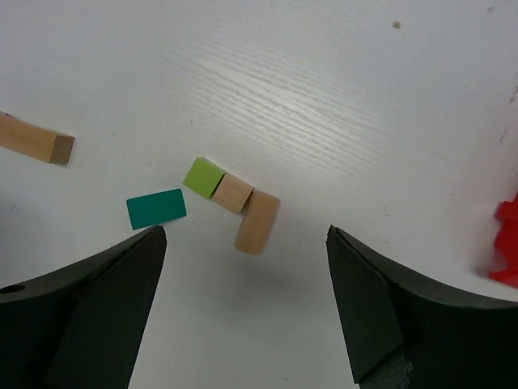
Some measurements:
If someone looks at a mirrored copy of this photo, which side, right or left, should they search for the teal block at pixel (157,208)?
right
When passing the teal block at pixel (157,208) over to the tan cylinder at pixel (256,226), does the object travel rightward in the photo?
yes
